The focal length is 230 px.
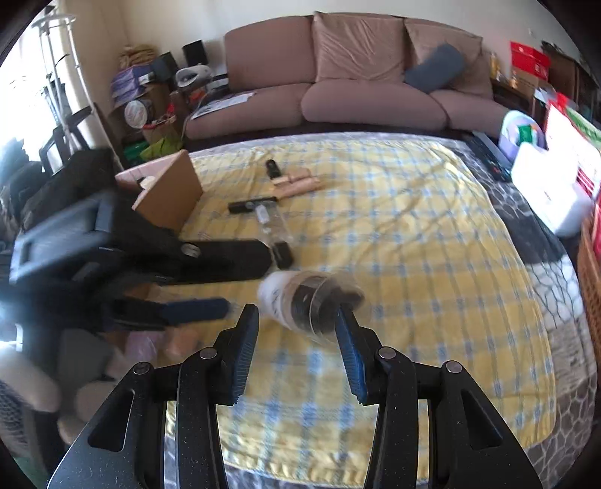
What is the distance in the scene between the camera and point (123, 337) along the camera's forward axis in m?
0.195

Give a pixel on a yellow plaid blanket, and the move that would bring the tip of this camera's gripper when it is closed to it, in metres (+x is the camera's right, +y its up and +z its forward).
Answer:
[432,240], offset (0.159, 0.047, 0.107)

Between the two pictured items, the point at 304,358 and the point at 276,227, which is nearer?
the point at 304,358

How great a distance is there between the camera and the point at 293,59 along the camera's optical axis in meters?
1.060

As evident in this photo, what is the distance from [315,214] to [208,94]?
128.9cm

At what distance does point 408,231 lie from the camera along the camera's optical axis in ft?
0.825

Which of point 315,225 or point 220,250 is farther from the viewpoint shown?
point 315,225

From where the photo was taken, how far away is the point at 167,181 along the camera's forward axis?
0.920 ft

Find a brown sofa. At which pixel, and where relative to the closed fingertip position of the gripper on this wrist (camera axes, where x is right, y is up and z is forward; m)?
(360,86), offset (0.292, 0.768, 0.689)

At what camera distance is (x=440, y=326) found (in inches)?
6.79

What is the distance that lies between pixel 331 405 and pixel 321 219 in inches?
8.29

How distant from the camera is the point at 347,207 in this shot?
296 millimetres

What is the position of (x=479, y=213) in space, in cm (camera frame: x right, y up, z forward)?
(26.2, 5.1, 24.9)

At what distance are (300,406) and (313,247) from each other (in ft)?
0.547

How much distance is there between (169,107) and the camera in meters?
1.208

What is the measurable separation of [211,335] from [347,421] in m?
0.146

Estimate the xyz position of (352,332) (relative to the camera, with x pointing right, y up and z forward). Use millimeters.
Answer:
(23, -34, 89)

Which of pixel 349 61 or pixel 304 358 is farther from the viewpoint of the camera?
pixel 349 61

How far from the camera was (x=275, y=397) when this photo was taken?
16.0cm
